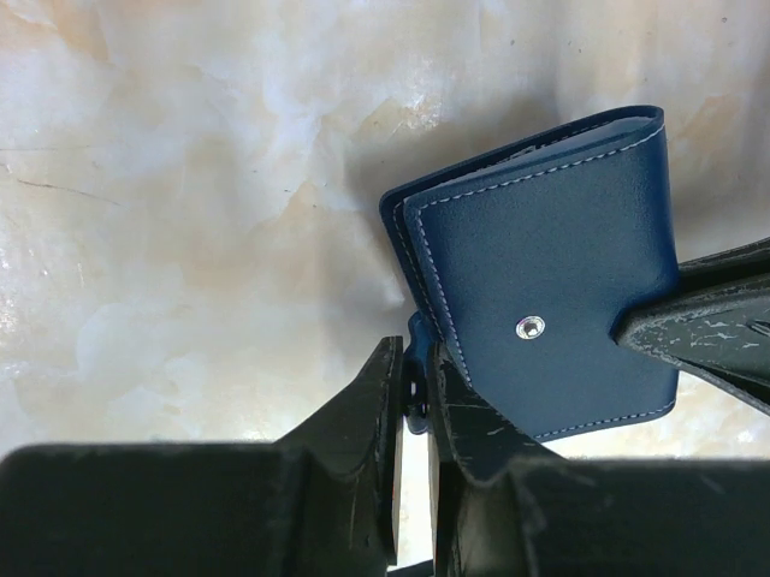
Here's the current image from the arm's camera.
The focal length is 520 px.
### The card holder at (529, 231) width?
7.4 cm

